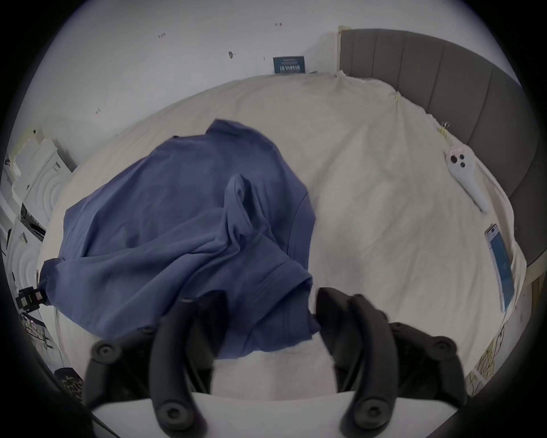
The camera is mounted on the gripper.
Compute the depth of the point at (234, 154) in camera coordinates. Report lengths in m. 0.201
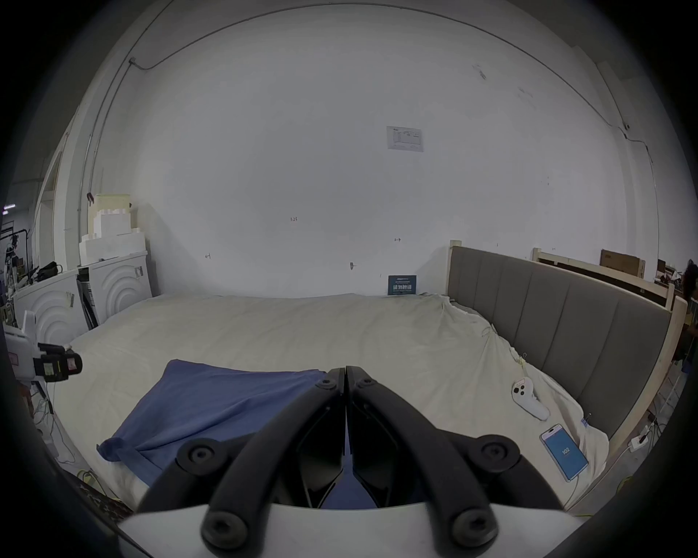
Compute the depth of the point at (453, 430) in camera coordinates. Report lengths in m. 0.317
